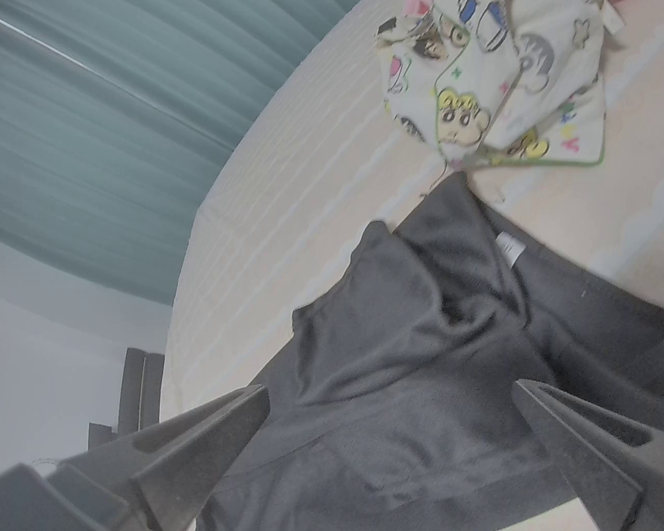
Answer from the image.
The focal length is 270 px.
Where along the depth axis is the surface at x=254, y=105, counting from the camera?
Roughly 133.3 cm.
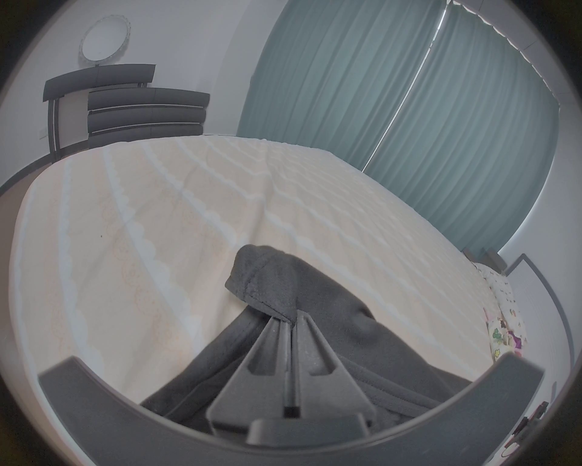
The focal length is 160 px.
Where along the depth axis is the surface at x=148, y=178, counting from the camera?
Roughly 16.7 cm.
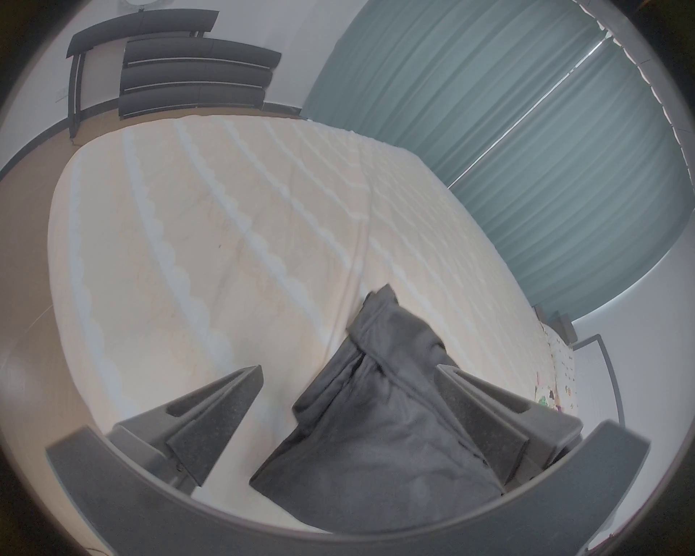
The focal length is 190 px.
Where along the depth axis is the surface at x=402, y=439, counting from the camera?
Roughly 13.4 cm.
